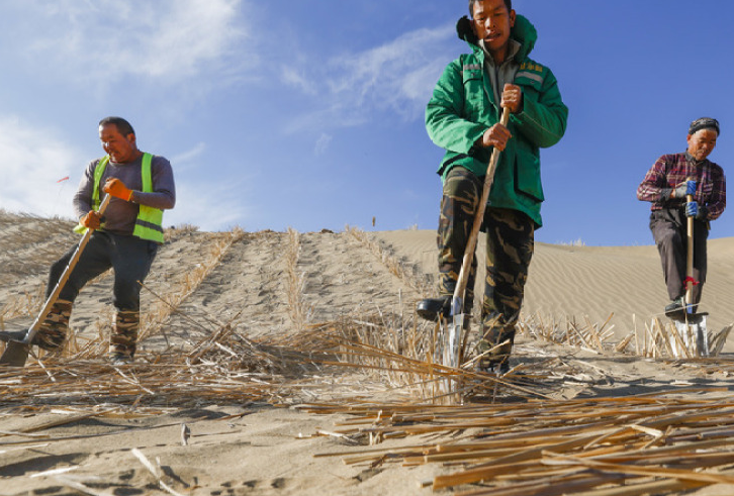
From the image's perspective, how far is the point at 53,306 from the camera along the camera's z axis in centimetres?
319

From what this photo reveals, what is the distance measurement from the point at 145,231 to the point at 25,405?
1591 millimetres

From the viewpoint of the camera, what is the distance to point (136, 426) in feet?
5.42

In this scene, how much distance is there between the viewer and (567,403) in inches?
49.5

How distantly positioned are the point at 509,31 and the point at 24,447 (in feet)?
8.29

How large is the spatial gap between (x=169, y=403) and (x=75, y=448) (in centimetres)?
74

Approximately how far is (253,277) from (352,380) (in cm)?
667

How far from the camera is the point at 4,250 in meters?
10.9

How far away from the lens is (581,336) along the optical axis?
417 cm

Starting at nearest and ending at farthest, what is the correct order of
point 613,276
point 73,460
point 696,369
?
point 73,460, point 696,369, point 613,276

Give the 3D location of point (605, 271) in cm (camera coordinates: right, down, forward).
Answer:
(510, 50, 1068)

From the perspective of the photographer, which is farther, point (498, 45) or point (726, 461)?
point (498, 45)

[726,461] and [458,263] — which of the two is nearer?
[726,461]

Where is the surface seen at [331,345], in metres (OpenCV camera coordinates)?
(-0.25, 0.68, 3.47)

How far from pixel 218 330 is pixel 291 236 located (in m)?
10.5

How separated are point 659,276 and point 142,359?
10.2 m

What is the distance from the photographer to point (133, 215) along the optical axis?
344 centimetres

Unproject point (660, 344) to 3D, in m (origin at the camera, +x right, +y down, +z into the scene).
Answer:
(2.31, 0.76, 3.91)

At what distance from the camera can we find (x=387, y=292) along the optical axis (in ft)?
24.0

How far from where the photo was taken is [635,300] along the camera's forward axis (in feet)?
27.6

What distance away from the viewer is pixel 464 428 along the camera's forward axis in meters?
1.21

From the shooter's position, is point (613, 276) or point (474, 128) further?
point (613, 276)

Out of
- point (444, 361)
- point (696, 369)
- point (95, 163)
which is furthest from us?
point (95, 163)
